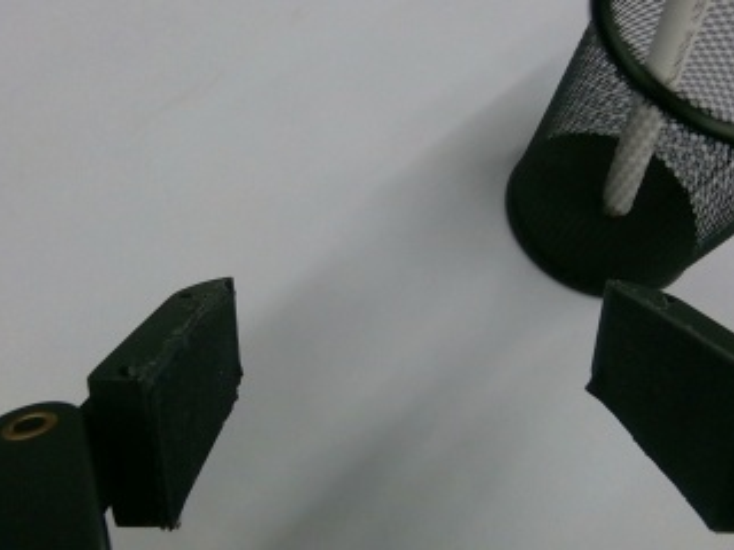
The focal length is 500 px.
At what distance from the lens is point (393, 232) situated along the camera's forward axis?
0.703ft

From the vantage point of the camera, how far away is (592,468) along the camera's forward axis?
0.176 m

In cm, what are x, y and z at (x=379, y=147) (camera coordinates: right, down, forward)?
(0.6, -6.0, 23.3)

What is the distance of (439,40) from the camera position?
265 millimetres

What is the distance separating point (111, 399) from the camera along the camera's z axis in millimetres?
66

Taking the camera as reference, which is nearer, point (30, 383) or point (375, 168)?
point (30, 383)

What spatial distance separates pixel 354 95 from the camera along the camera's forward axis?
247 mm

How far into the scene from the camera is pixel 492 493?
0.565 ft

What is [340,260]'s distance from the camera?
208mm

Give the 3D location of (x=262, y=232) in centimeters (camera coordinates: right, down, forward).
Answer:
(-4.4, -1.8, 21.3)

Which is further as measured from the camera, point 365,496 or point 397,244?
point 397,244

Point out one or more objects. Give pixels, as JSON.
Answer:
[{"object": "pen", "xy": [650, 108]}, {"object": "mesh cup", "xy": [680, 147]}]

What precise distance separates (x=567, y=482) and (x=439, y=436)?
48mm

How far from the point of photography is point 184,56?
256 millimetres

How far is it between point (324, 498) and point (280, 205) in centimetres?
12.0

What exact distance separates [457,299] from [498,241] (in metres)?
0.033

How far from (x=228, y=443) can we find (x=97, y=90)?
0.185 m

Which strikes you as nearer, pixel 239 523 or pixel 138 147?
pixel 239 523
